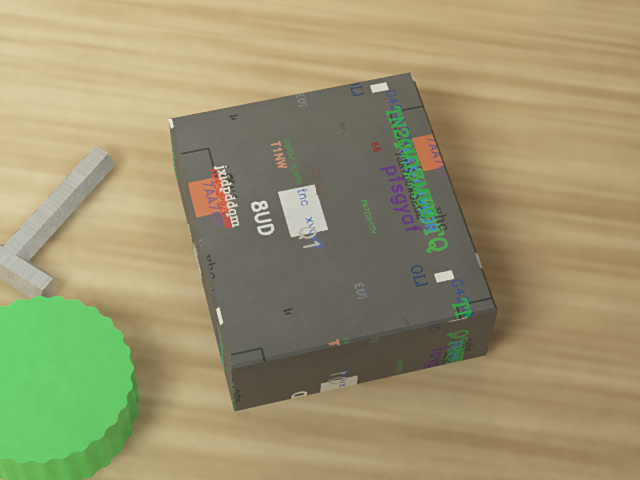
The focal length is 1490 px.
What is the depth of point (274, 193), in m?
0.426
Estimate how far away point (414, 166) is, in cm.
43.2
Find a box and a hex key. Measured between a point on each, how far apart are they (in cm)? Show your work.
Box: at (329, 240), depth ≈ 41.9 cm
Hex key: at (47, 224), depth ≈ 44.4 cm
Difference in the image plane ≈ 8.4 cm
Depth difference = 44.4 - 41.9 = 2.5 cm
Total distance = sqrt(difference in the image plane^2 + depth difference^2) = sqrt(8.4^2 + 2.5^2) = 8.8 cm
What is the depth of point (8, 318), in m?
0.415
